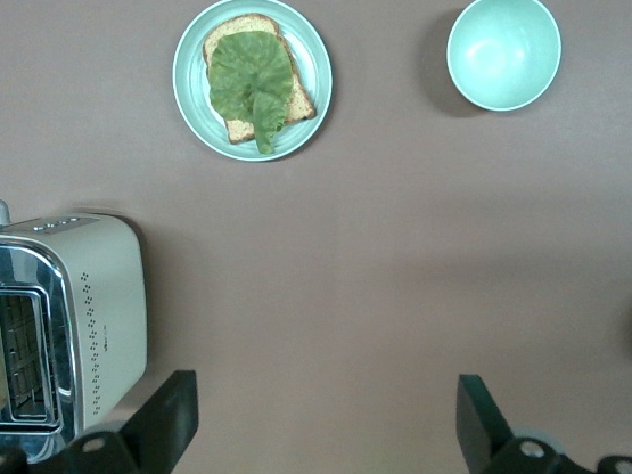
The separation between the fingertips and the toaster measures 0.40 m.
